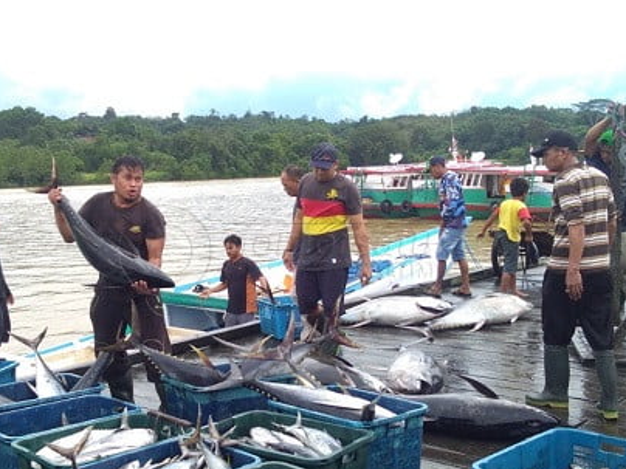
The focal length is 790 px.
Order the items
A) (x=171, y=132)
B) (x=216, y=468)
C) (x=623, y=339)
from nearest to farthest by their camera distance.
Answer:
(x=216, y=468)
(x=623, y=339)
(x=171, y=132)

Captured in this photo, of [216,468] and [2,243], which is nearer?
[216,468]

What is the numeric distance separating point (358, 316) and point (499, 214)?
285cm

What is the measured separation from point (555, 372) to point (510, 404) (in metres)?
0.58

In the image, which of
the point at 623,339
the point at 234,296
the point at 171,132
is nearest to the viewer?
the point at 623,339

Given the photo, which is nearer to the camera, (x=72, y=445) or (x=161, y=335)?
(x=72, y=445)

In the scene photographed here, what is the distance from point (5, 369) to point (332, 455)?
101 inches

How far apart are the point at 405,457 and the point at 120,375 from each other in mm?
2138

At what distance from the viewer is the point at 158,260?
5135mm

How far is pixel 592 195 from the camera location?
4544mm

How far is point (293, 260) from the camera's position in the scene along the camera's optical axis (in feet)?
22.6

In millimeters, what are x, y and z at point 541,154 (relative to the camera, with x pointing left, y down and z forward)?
(-1343, -473, 4704)

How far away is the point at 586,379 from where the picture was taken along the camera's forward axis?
5729 millimetres

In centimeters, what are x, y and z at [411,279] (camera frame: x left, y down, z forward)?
(-153, 70, 1237)

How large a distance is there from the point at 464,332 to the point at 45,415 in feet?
15.1

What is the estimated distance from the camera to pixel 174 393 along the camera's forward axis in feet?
14.3

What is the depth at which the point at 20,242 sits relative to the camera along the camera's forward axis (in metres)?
28.5

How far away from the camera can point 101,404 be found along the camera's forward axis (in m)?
4.13

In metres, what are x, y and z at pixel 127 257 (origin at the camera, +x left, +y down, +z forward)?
(1.13, 0.14, 4.78)

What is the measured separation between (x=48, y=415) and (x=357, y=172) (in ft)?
102

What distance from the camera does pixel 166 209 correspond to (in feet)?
135

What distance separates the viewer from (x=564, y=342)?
16.0 ft

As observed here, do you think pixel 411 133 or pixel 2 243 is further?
pixel 411 133
